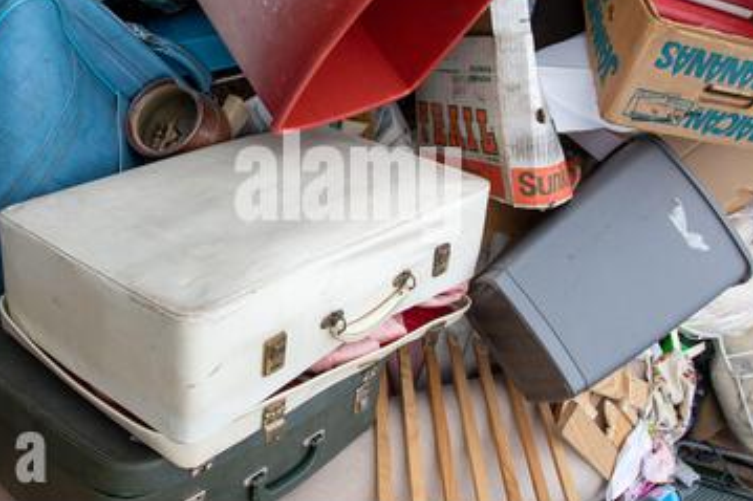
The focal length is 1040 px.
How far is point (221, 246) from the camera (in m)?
1.205
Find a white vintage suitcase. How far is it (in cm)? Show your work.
Location: (229, 277)
Opposite edges: (11, 332), (485, 210)
Apparent size = sqrt((485 - 11)^2 + (332 - 210)^2) = 489 px
Real size: about 56.7 cm
Depth = focal length * real size / apparent size = 1040 * 56.7 / 489 = 120.6 cm
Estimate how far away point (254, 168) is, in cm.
139.3
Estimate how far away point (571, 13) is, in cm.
160.0
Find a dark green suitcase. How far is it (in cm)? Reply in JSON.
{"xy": [126, 460], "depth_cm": 117.5}
